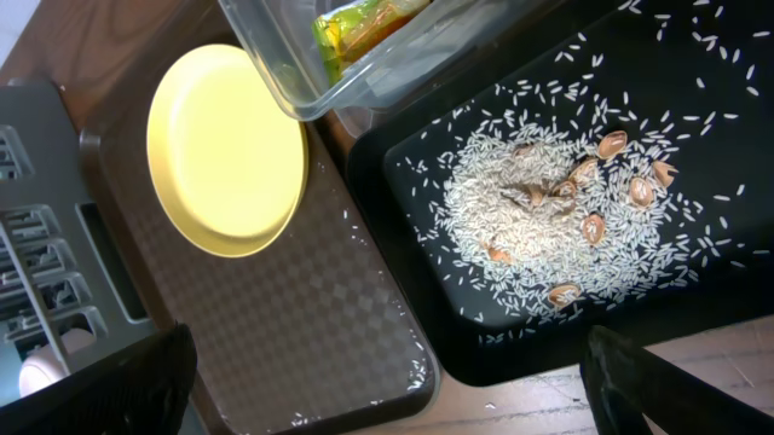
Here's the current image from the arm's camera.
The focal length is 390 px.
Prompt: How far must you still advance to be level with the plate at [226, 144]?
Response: 28.4 centimetres.

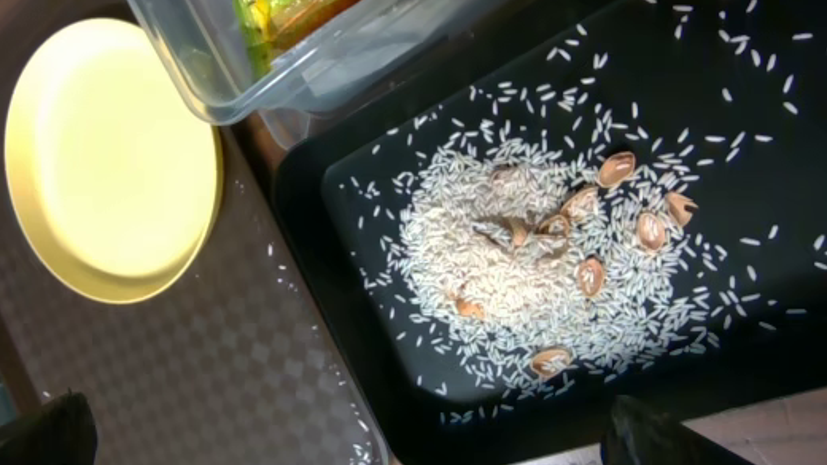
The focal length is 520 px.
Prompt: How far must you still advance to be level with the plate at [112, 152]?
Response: 28.0 centimetres.

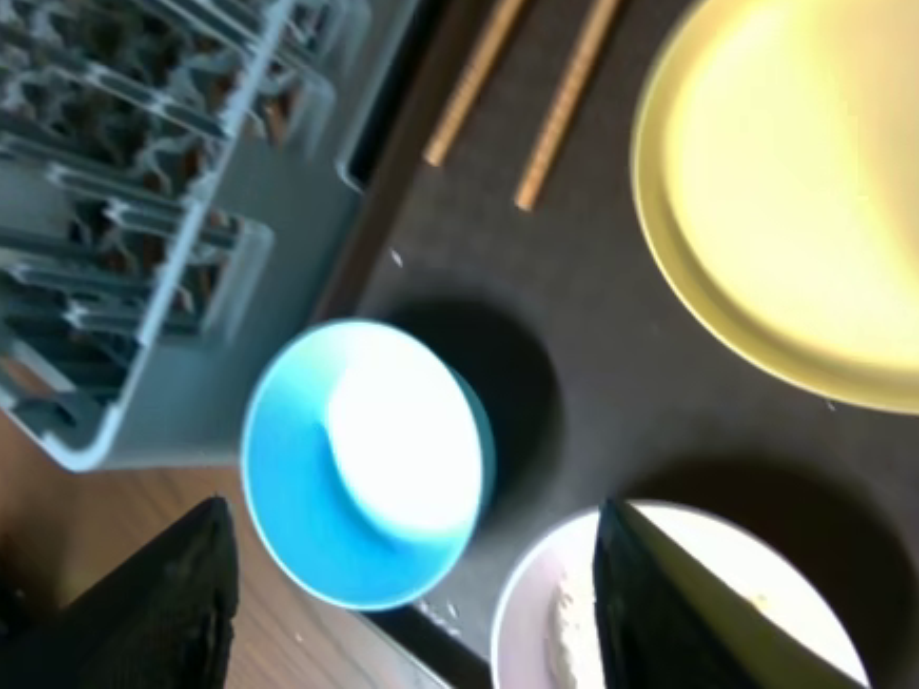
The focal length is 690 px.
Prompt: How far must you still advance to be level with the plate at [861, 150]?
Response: 18.4 centimetres.

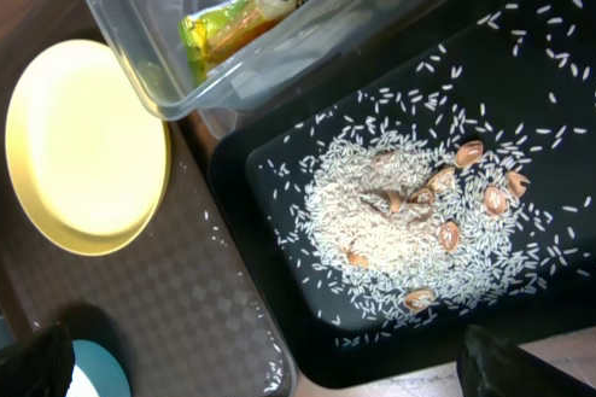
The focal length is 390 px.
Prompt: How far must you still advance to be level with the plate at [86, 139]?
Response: 28.1 centimetres.

